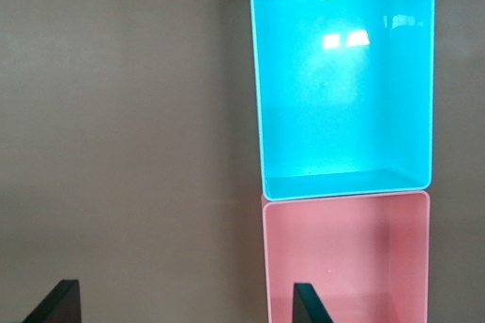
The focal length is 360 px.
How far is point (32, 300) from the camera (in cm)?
65.6
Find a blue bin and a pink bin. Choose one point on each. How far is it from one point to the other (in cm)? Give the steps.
Blue bin: at (343, 25), depth ~ 57.8 cm
Pink bin: at (359, 246), depth ~ 63.5 cm
Difference across the image ~ 37.1 cm
Depth difference = 63.5 - 57.8 = 5.7 cm
Total distance = sqrt(difference across the image**2 + depth difference**2) = sqrt(37.1**2 + 5.7**2) = 37.5 cm
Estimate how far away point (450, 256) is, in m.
0.63
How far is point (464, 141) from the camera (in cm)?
60.3
